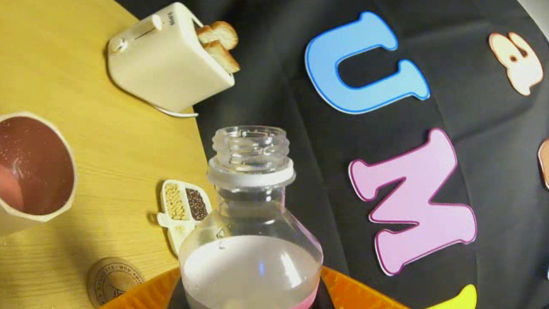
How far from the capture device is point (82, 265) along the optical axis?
8.12 inches

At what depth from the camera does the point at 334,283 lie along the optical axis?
117 mm

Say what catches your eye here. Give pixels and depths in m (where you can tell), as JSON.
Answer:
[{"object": "toaster", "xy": [168, 59], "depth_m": 0.377}, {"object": "cup", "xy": [24, 168]}, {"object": "seed dish", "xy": [185, 207], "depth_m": 0.409}, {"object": "bottle", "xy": [251, 277], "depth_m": 0.093}, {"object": "coaster", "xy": [114, 279], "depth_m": 0.233}]

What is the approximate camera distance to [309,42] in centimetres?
72.4

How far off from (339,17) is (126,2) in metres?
0.82

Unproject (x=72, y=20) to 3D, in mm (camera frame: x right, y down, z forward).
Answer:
(-356, -277, 344)

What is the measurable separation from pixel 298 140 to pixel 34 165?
588 millimetres

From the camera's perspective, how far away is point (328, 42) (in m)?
0.71

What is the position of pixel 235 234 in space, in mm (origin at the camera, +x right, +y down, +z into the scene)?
(-14, 34, 100)

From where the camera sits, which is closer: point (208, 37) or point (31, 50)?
point (31, 50)

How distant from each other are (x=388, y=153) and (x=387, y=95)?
0.17 metres

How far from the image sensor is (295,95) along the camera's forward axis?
706 mm

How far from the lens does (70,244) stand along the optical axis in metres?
0.21

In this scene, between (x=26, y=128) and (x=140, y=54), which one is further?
(x=140, y=54)

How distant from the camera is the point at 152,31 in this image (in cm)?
36.1

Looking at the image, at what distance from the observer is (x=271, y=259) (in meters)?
0.10

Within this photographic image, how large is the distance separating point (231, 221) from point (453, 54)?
0.86 m

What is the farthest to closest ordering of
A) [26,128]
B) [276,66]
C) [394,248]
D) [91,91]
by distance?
[276,66] → [394,248] → [91,91] → [26,128]
